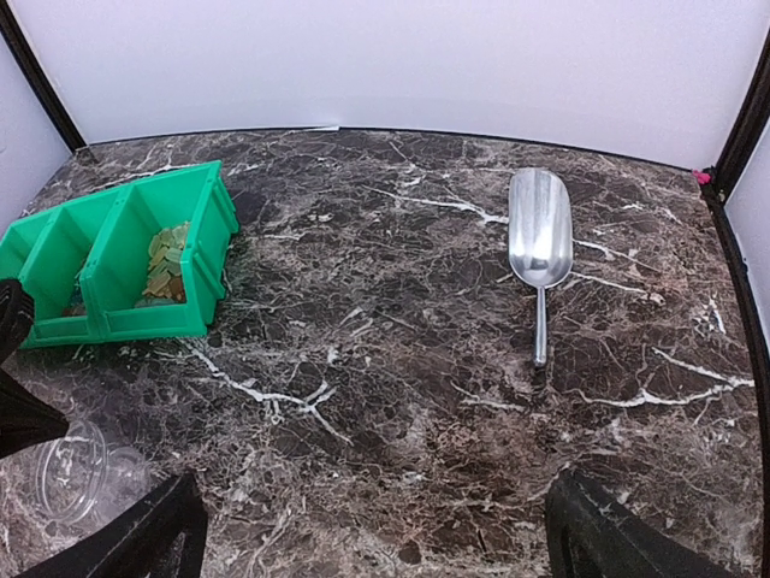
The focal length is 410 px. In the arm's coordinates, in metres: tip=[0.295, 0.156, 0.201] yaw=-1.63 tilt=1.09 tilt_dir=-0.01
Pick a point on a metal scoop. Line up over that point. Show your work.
Metal scoop: pixel (540, 241)
Spot straight below the gripper: (408, 535)
Error right in the picture ≈ 0.123 m
Error up in the picture ≈ 0.210 m
Picture right, in the arm's axes = (cos(yaw), sin(yaw)) = (cos(-1.63), sin(-1.63)) = (-0.059, -0.998)
Picture up, in the arm's axes = (-sin(yaw), cos(yaw)) = (0.998, -0.059)
Move = error right · picture right + error up · picture up = 0.123 · (-0.059, -0.998) + 0.210 · (0.998, -0.059) = (0.202, -0.135) m
Target = tip + move = (0.295, 0.156) + (0.202, -0.135) = (0.497, 0.021) m
Length of the move = √(0.202² + (-0.135)²) = 0.243 m
Lined up before moving (within 0.02 m)? 0.243 ≥ 0.02, so no
